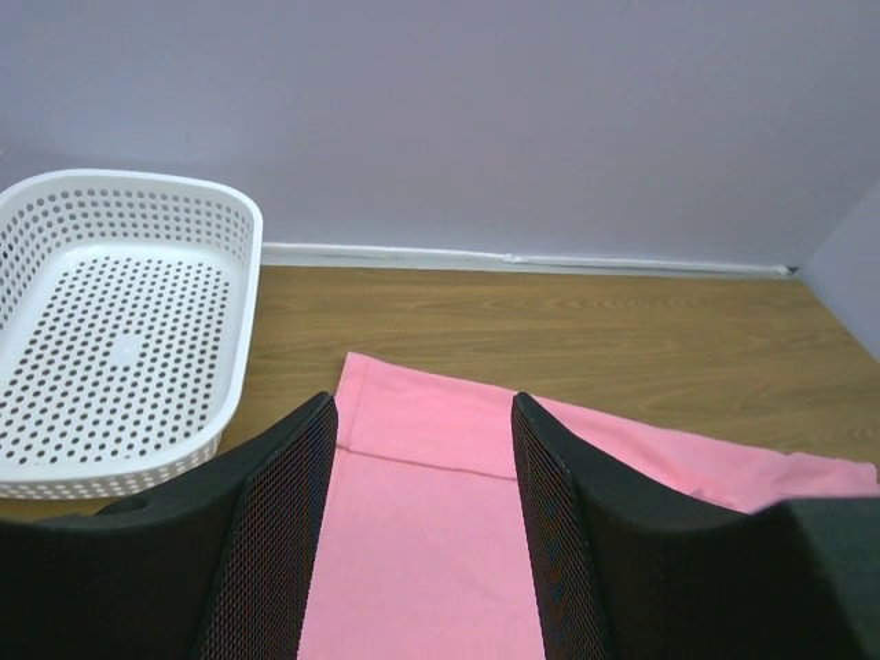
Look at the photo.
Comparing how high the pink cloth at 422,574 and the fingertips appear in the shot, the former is lower.
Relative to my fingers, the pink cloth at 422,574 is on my left.
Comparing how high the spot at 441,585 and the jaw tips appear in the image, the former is lower.
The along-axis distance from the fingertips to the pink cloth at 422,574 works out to 0.044 m.
